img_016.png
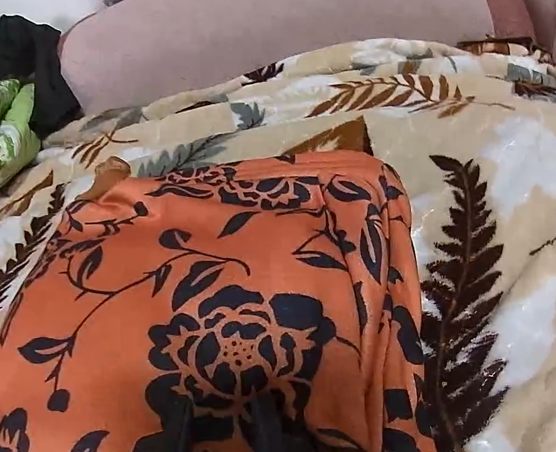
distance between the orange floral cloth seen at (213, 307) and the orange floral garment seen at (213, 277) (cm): 1.6
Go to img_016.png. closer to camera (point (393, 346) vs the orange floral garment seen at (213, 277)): point (393, 346)
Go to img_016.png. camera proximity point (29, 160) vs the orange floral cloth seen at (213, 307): orange floral cloth seen at (213, 307)
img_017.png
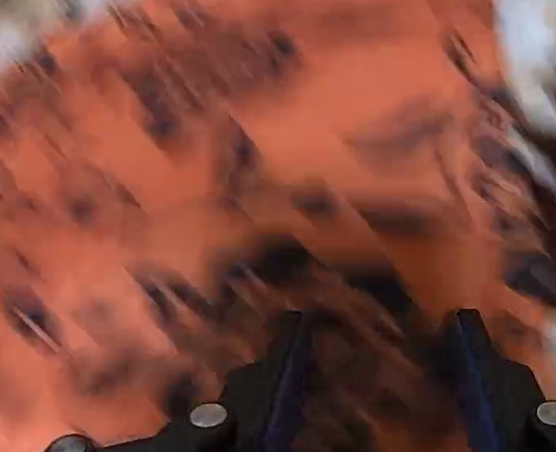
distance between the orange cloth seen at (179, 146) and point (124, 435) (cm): 10.1
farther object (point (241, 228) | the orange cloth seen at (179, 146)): orange cloth seen at (179, 146)
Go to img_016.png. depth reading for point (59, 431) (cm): 9.8
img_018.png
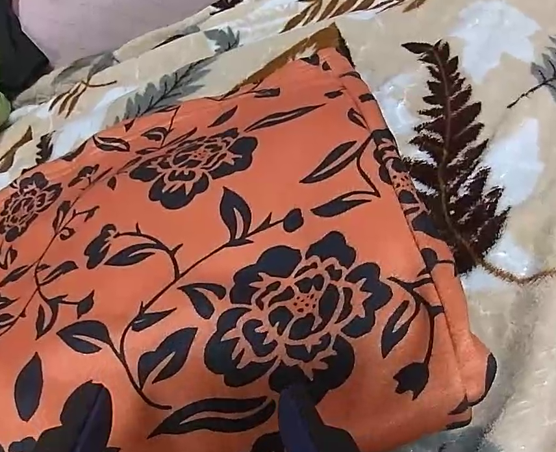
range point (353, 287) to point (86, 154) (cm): 24.7
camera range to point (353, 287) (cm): 14.6
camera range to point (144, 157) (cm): 25.7
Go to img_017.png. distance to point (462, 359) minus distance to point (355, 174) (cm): -4.2
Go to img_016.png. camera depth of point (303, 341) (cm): 11.6
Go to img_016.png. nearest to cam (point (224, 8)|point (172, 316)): point (172, 316)
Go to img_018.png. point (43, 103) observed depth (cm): 49.3
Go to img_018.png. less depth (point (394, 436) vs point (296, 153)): point (394, 436)
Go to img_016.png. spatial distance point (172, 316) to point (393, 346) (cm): 8.6
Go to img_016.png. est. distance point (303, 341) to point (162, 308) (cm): 6.1
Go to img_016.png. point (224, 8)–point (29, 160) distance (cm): 36.5
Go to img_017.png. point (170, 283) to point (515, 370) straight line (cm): 10.6
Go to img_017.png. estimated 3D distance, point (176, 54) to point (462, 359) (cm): 17.6
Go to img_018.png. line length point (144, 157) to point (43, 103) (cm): 36.8
